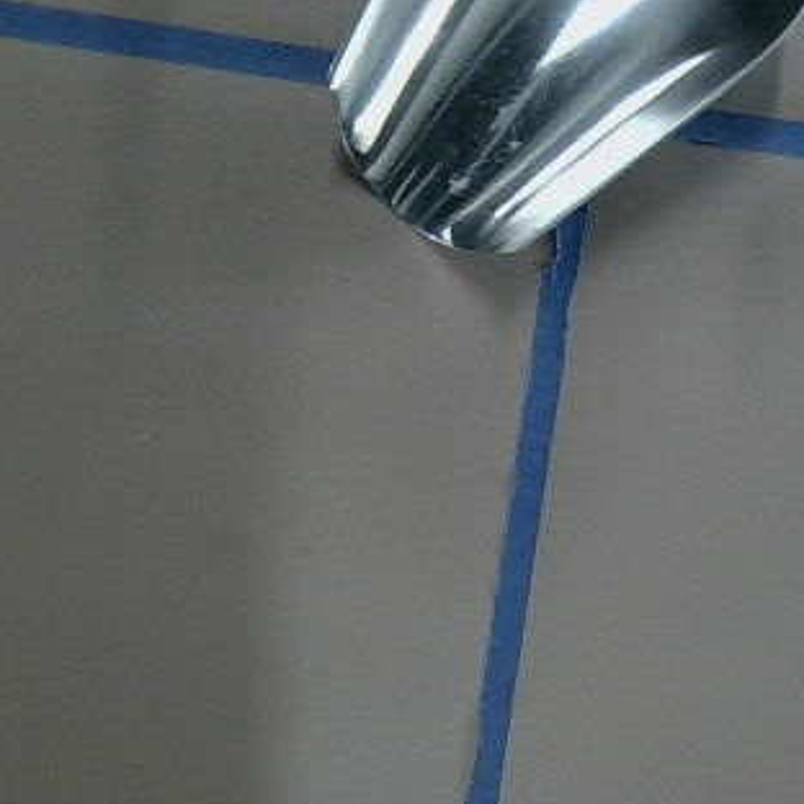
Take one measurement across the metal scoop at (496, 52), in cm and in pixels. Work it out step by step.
Physical span ≈ 11.2 cm
Endpoints: (344, 52), (766, 52)
Span in the image = 766 − 344 = 422 px
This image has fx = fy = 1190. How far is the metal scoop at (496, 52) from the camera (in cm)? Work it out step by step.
Distance from the camera = focal length × physical span ÷ span in the image = 1190 × 11.2 ÷ 422 = 31.6 cm
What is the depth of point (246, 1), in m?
0.335
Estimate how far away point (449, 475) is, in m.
0.350
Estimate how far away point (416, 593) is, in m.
0.354
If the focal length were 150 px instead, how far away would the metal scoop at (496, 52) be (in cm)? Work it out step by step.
Distance from the camera = focal length × physical span ÷ span in the image = 150 × 11.2 ÷ 422 = 4.0 cm
